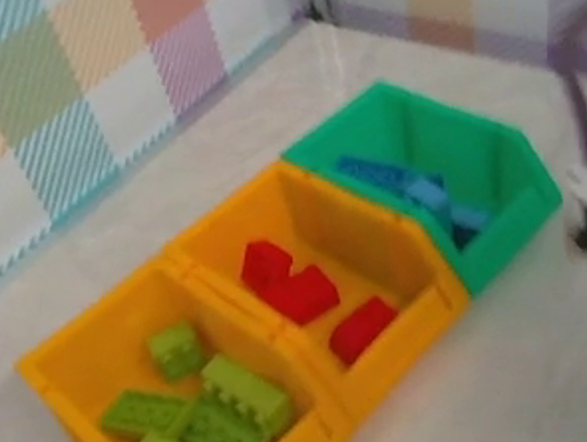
Operator: How far away does the spot at pixel column 152, row 281 sit from the point where this was shot, in mm? Format: JSON
Robot: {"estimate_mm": 548}
Operator: How far away does the spot at pixel column 209, row 48 sit from the point where this was shot, in mm? Format: JSON
Robot: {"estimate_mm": 856}
Operator: How far away does the spot at pixel column 104, row 371 sit from the point where this was shot, in mm? Format: JSON
Robot: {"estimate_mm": 544}
